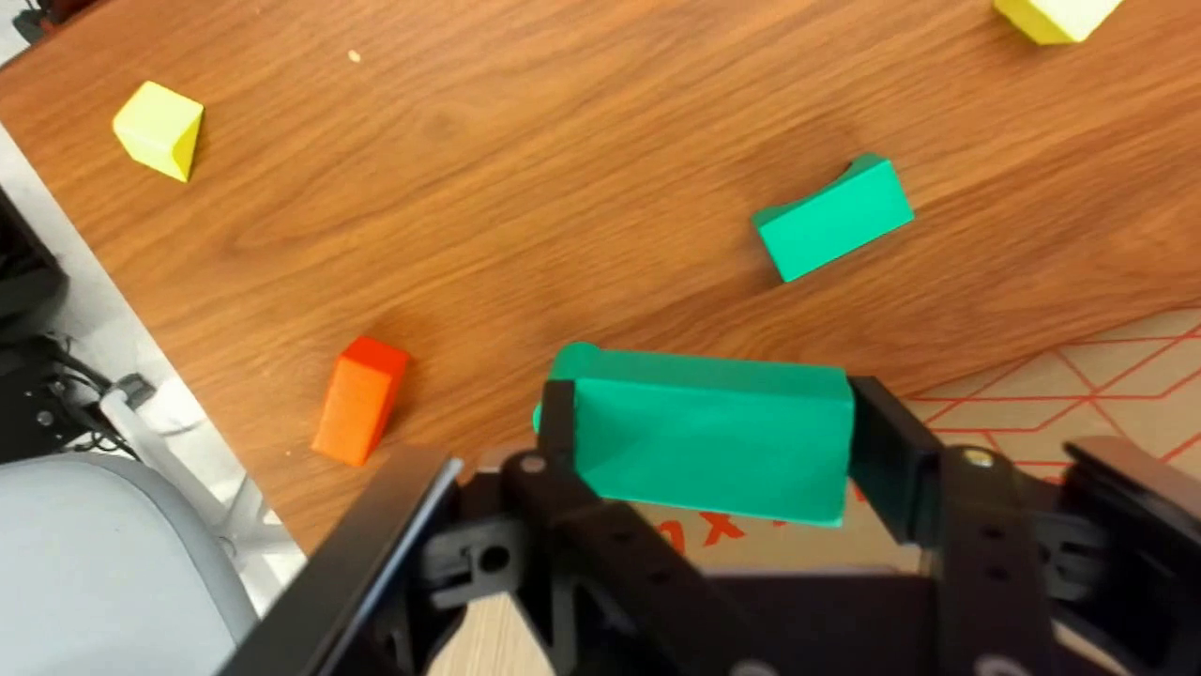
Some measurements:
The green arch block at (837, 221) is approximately 3.3 cm in width.
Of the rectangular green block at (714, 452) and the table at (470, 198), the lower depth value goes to the rectangular green block.
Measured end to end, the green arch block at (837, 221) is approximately 6.5 cm.
